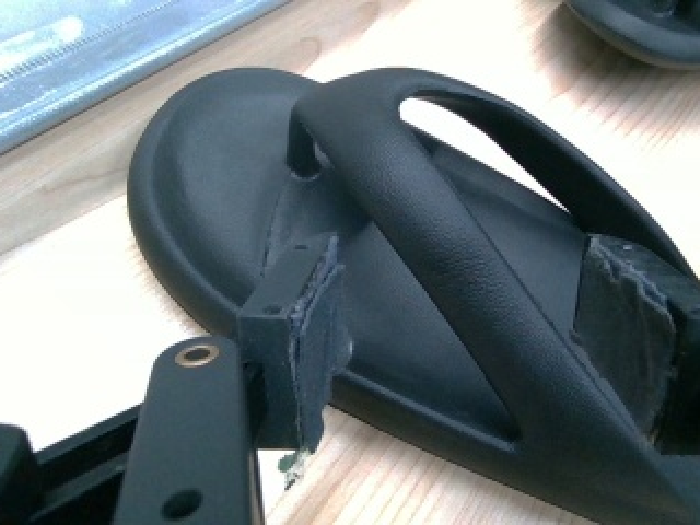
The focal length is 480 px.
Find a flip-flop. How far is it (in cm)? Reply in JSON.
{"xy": [283, 158], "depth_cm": 18.1}
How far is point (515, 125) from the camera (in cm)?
16.6
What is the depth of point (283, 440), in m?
0.074
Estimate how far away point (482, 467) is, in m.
0.143
